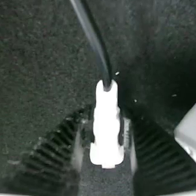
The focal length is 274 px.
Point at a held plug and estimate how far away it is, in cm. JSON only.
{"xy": [106, 111], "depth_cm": 10.9}
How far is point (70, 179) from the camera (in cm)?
9.0
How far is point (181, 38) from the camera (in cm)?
10.6
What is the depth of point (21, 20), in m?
0.104
